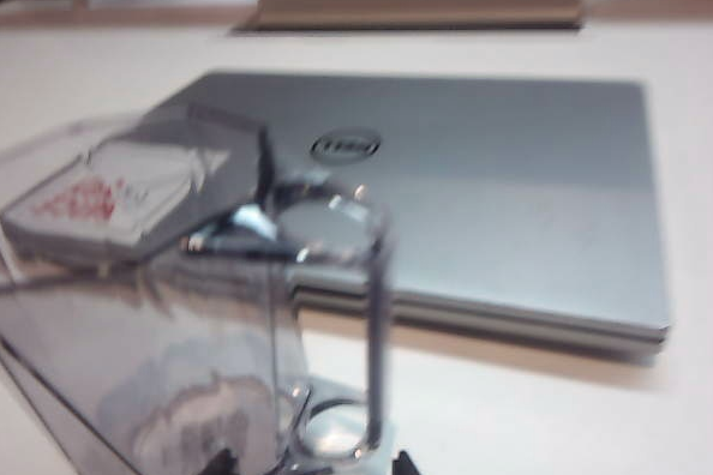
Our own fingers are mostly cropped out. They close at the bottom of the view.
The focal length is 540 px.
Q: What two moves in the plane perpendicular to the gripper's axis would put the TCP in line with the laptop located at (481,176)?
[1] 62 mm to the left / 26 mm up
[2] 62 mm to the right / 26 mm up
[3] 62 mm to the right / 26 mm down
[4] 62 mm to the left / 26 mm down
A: 3
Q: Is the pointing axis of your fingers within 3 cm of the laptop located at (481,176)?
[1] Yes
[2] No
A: 2
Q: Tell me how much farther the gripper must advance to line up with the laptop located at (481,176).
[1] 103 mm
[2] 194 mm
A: 2
